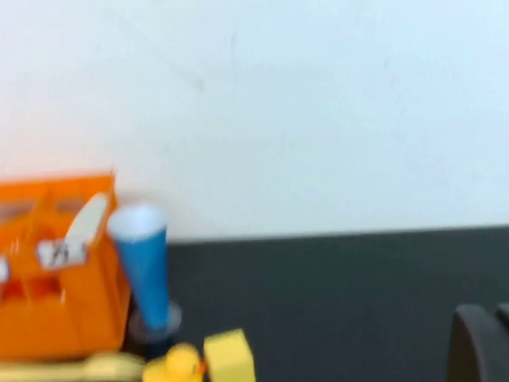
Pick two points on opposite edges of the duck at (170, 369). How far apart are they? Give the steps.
Real size ≈ 5.5 cm
Edges: (146, 364), (203, 377)
Size in the image = √((203 - 146)² + (377 - 364)²) = 58 px
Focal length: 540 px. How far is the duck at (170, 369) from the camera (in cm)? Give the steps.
Depth = focal length × real size / size in the image = 540 × 5.5 / 58 = 51.2 cm
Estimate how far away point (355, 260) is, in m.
0.666
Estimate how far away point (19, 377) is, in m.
0.533
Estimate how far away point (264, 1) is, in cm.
56.9
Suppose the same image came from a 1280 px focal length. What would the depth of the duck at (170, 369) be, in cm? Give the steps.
Depth = focal length × real size / size in the image = 1280 × 5.5 / 58 = 121.4 cm
